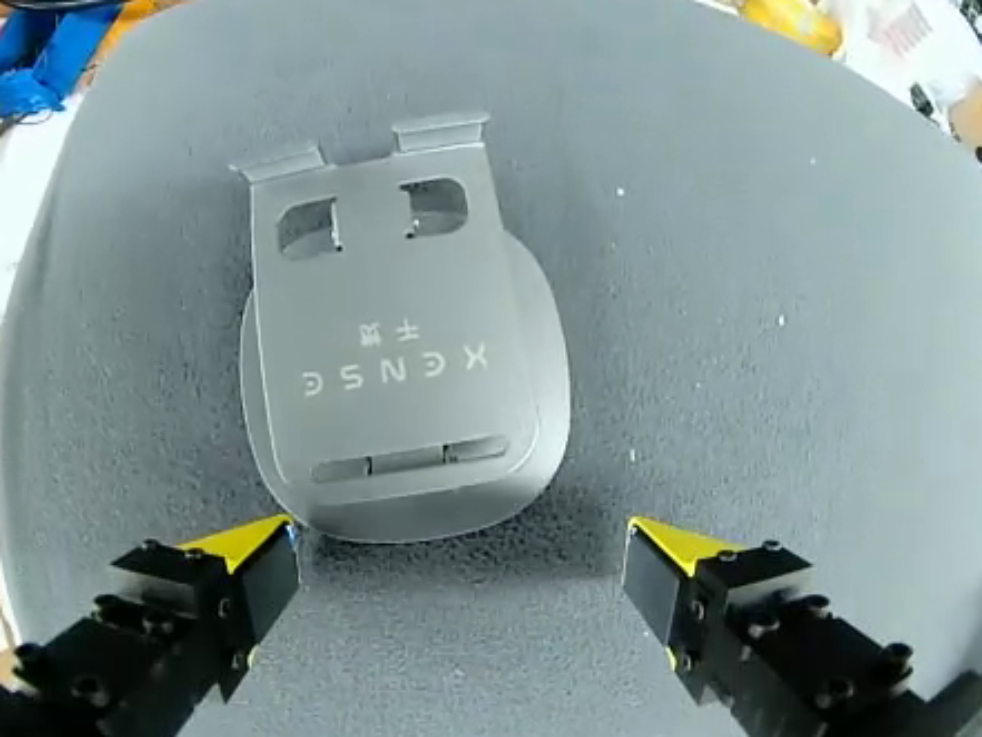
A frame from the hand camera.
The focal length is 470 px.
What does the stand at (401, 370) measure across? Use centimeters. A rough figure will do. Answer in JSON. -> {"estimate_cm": 8}
